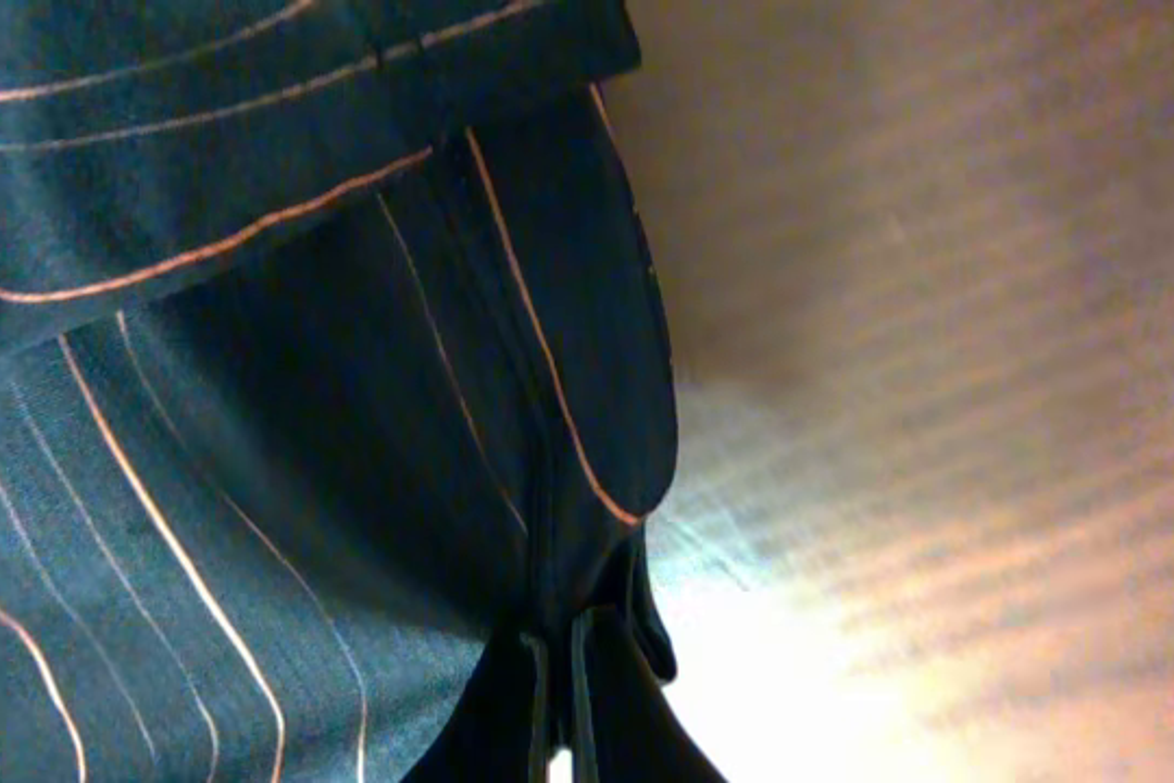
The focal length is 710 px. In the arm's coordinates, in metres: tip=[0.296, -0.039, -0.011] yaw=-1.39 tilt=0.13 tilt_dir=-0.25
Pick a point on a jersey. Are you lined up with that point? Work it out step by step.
Jersey: at (196, 438)
Spot straight below the gripper: (553, 620)
Gap right in the picture ≈ -0.045 m
Gap up in the picture ≈ 0.028 m
Picture right, in the arm's axes = (cos(yaw), sin(yaw)) = (cos(-1.39), sin(-1.39)) = (0.180, -0.984)
Picture up, in the arm's axes = (-sin(yaw), cos(yaw)) = (0.984, 0.180)
Move = gap right * picture right + gap up * picture up = -0.045 * (0.180, -0.984) + 0.028 * (0.984, 0.180) = (0.019, 0.049) m
Target = tip + move = (0.296, -0.039) + (0.019, 0.049) = (0.315, 0.010) m
Distance to move = sqrt(0.019^2 + 0.049^2) = 0.053 m
Lined up (within 0.02 m)? 0.053 >= 0.02, so no
